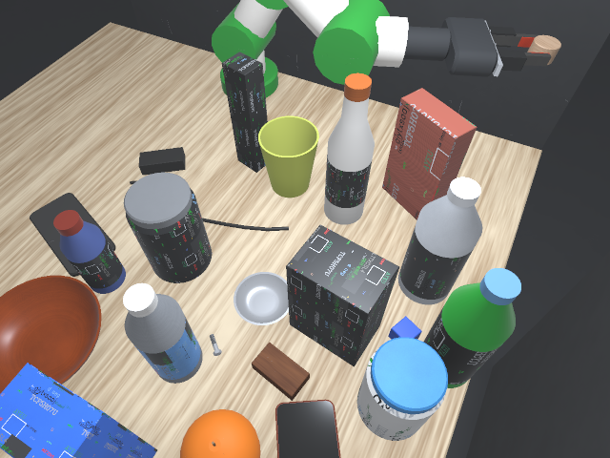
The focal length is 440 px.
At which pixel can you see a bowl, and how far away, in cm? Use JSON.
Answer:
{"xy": [261, 299], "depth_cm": 59.4}

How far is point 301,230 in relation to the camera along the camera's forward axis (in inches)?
26.25

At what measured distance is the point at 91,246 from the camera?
529 mm

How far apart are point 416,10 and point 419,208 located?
1.218 feet

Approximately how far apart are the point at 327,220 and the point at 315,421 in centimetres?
29.0

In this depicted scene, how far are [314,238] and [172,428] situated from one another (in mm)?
274

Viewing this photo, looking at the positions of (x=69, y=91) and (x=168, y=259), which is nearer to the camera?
(x=168, y=259)

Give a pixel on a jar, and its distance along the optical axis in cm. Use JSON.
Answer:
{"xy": [169, 226], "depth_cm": 51.3}

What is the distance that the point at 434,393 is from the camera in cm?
41.0

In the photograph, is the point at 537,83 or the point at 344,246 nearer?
the point at 344,246

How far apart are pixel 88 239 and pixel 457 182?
1.406 feet

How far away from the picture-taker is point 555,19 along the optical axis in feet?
2.293

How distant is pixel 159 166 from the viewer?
2.375 feet

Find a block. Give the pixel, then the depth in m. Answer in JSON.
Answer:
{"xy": [280, 370], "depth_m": 0.522}

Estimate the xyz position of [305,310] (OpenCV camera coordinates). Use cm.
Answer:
(0.0, 9.4, 51.1)

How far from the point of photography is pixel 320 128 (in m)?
0.801

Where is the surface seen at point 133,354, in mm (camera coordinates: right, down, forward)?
(-218, 160, 551)

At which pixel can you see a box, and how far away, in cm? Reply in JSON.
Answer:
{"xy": [338, 293], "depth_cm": 43.9}

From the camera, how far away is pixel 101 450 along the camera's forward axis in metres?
0.371

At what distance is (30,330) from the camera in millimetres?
564

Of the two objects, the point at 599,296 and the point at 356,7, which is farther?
the point at 599,296
